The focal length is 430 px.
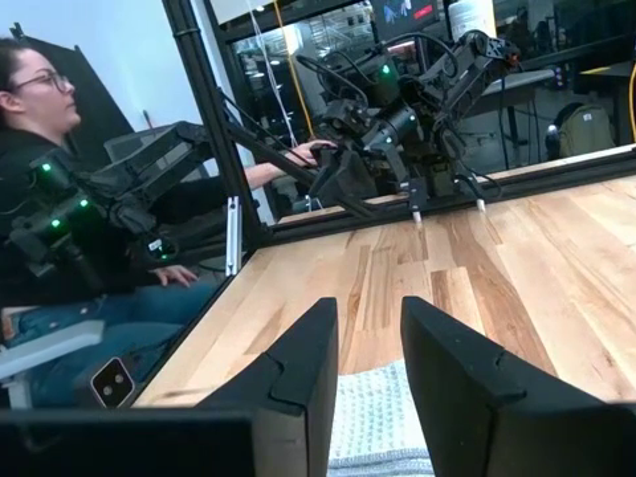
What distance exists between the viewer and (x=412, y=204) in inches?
29.36

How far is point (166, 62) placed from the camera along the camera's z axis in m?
2.839

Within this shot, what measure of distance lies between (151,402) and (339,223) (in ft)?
1.501

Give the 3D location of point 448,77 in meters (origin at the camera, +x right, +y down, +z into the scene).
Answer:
(0.206, -0.253, 0.668)

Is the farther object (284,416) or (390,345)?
(390,345)

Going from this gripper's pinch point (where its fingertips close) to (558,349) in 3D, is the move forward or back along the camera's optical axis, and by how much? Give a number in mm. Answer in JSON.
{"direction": "forward", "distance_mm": 242}

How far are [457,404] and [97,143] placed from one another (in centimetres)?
291.9

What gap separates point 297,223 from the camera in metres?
0.852

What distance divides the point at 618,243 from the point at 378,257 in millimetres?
301

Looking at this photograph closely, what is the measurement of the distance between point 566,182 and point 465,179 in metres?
0.165

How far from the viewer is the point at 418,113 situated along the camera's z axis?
0.657m

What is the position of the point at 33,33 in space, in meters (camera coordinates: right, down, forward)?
(-1.753, -1.265, 2.709)

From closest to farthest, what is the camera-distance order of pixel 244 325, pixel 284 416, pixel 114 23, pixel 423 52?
pixel 284 416
pixel 244 325
pixel 423 52
pixel 114 23

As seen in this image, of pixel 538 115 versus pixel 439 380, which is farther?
pixel 538 115

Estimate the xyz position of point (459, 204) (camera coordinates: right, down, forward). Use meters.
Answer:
(0.249, -0.059, 0.745)

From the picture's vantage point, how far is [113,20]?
2763mm

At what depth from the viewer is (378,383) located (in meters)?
0.351

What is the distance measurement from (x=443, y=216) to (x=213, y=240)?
451mm

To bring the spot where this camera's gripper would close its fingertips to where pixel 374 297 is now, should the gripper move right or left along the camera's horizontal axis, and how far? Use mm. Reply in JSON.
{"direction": "right", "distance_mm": 54}

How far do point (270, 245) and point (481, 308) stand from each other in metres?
0.471

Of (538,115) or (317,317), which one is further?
(538,115)

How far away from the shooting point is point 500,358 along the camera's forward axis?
7.0cm

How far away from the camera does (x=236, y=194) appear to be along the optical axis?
0.794 metres

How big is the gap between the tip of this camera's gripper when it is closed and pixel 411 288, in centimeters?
42.4

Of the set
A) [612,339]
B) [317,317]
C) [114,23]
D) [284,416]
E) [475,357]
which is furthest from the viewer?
[114,23]

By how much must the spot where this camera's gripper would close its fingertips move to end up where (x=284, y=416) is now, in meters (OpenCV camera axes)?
(-0.018, -0.001, -0.064)

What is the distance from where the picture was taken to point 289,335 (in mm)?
81
